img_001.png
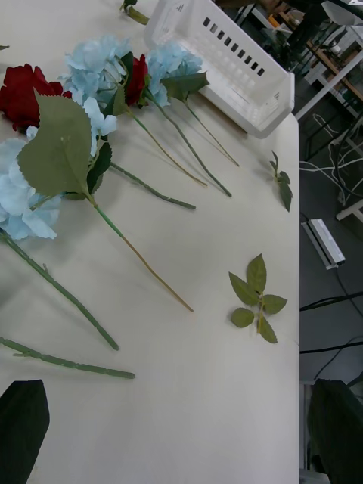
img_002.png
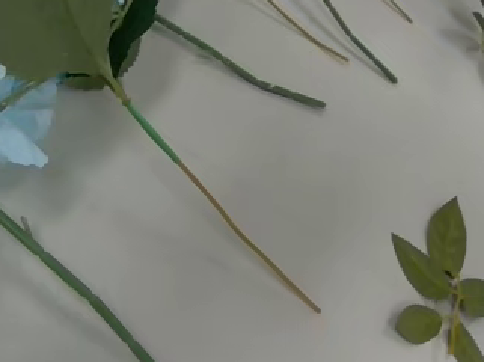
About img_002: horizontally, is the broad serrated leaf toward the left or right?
Right

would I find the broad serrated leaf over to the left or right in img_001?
Right

